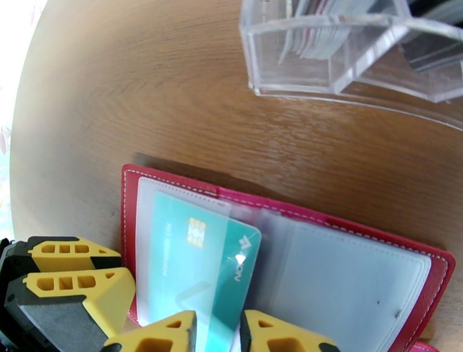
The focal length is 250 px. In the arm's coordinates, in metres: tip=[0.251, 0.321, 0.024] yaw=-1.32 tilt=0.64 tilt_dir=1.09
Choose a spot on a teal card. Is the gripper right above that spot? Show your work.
Teal card: pixel (197, 260)
Spot straight below the gripper: (237, 309)
Gap right in the image ≈ -0.020 m
Gap up in the image ≈ 0.019 m
Image right, in the arm's axes = (cos(yaw), sin(yaw)) = (cos(-1.32), sin(-1.32)) = (0.248, -0.969)
Image up, in the arm's axes = (-sin(yaw), cos(yaw)) = (0.969, 0.248)
Move = gap right · image right + gap up · image up = -0.020 · (0.248, -0.969) + 0.019 · (0.969, 0.248) = (0.013, 0.024) m
Goal = tip + move = (0.251, 0.321) + (0.013, 0.024) = (0.264, 0.345) m
Distance to move = √(0.013² + 0.024²) = 0.027 m
Lined up (within 0.02 m)? 0.027 ≥ 0.02, so no
